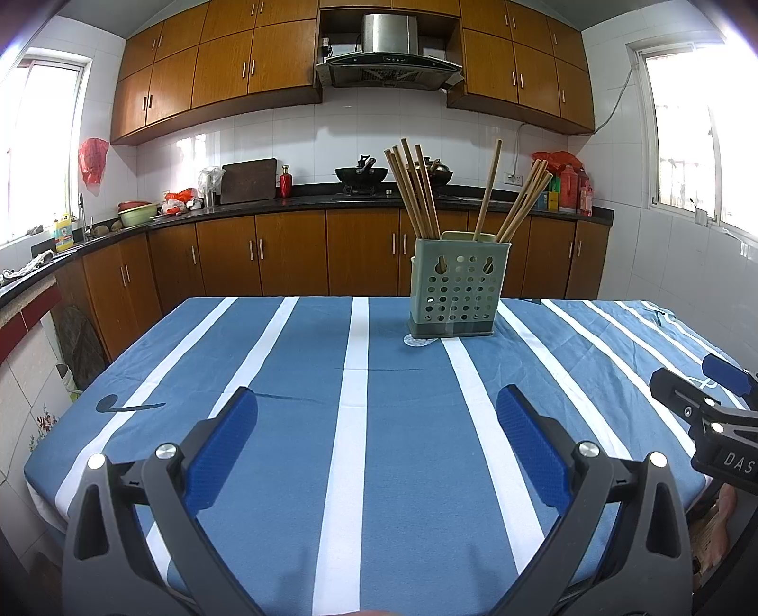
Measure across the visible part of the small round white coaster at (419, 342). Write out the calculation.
Physical size ~ 3.9 cm
Opposite edges: (403, 339), (431, 343)
Size in pixels = sqrt((431 - 403)**2 + (343 - 339)**2) = 28 px
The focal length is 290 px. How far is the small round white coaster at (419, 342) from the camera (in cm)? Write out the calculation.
Distance from the camera = focal length * physical size / size in pixels = 290 * 3.9 / 28 = 40.4 cm
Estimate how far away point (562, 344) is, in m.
0.38
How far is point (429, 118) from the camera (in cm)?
167.4
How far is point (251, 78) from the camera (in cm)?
116.8
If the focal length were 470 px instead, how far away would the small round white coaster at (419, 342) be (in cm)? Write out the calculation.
Distance from the camera = focal length * physical size / size in pixels = 470 * 3.9 / 28 = 65.5 cm
